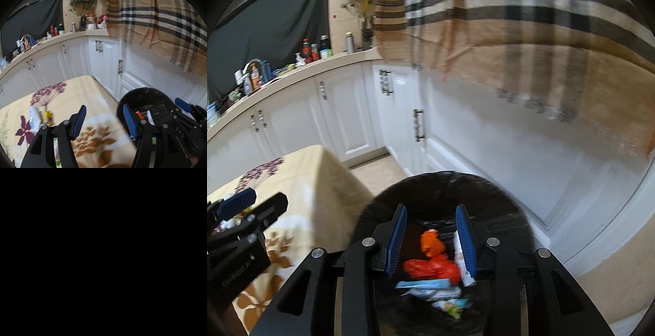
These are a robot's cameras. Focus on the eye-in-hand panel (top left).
What's the depth to the black plastic bag at pixel (148, 93)? A rough figure will do.

33 cm, roughly.

The cream floral-print tabletop at pixel (72, 98) is how far from the camera? A rough figure will do.

Estimated at 21 cm.

How far is the beige plaid cloth at pixel (161, 32) from where the picture was taken? A rough figure will do.

Maybe 18 cm.

What's the distance from my viewpoint to the spot at (113, 144)? A rough figure will do.

The camera is 12 cm from the spot at (113, 144).

Straight-line distance, the small yellow packet at pixel (47, 114) to the black plastic bag at pixel (148, 93)? A rough figure will do.

Just about 40 cm.

Distance from the beige plaid cloth at pixel (161, 32) to the cream floral-print tabletop at pixel (72, 98)? A rough figure will do.

I get 39 cm.

Camera distance of the small yellow packet at pixel (47, 114)? A rough figure will do.

Depth: 15 cm.

Estimate the distance between the camera and the spot at (161, 97). A rough figure will do.

Maybe 30 cm.

